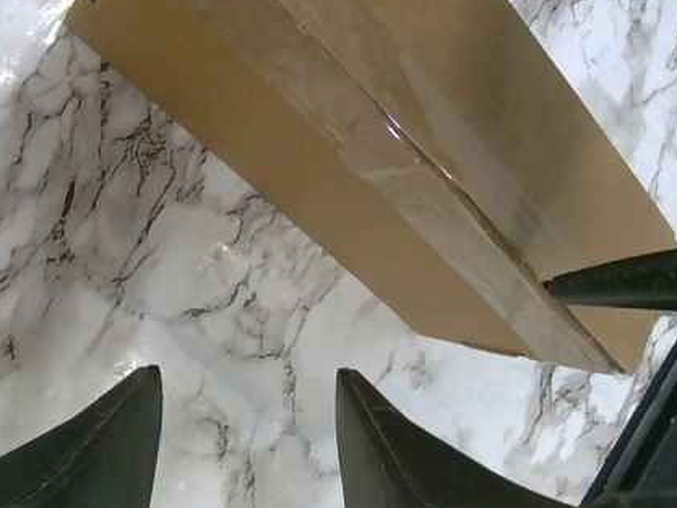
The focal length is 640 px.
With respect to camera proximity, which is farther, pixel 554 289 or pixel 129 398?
pixel 554 289

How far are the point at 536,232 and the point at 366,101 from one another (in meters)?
0.060

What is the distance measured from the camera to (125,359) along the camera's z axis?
21.5 centimetres

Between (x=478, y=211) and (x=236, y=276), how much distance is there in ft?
0.342

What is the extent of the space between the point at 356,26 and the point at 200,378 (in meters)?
0.141

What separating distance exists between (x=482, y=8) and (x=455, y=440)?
0.656 ft

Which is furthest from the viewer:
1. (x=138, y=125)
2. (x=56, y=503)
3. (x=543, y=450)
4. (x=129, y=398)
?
(x=543, y=450)

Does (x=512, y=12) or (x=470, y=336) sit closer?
(x=512, y=12)

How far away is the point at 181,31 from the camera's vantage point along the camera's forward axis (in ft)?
0.526

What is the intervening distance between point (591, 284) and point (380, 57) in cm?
6.6

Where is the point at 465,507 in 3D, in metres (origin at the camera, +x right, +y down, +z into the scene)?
(0.014, 0.028, 0.071)

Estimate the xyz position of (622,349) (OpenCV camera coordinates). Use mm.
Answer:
(82, 28, 191)

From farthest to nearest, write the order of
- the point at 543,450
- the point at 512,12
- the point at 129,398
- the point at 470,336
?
the point at 543,450
the point at 470,336
the point at 512,12
the point at 129,398

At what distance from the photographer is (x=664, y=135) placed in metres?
0.354

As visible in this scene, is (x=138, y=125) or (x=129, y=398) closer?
(x=129, y=398)

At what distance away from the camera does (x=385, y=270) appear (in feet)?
0.764

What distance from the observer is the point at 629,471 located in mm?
369

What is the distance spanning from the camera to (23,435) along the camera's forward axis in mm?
198

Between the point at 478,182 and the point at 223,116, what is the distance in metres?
0.079

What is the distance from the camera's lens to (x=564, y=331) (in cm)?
18.8

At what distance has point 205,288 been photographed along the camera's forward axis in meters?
0.228

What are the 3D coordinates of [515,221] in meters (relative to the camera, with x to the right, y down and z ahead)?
(0.044, -0.008, 0.167)

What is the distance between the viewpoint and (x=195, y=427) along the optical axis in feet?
0.754
